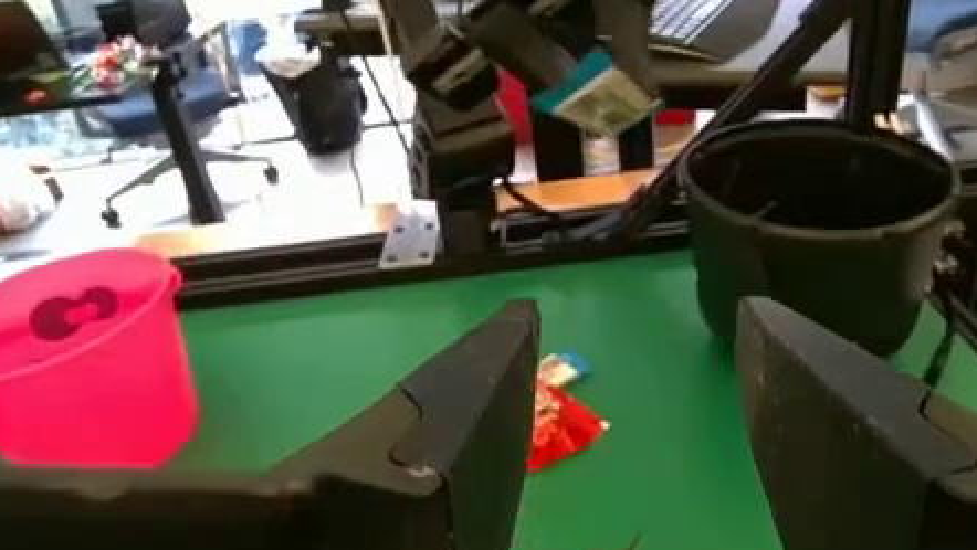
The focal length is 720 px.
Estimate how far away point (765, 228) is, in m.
0.41
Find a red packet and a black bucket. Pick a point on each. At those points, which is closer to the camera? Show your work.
Red packet: pixel (569, 427), depth ~ 46.9 cm
Black bucket: pixel (818, 195), depth ~ 56.1 cm
Compare the depths: 46.9 < 56.1
Answer: red packet
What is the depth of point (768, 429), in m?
0.09
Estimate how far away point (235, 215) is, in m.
2.70
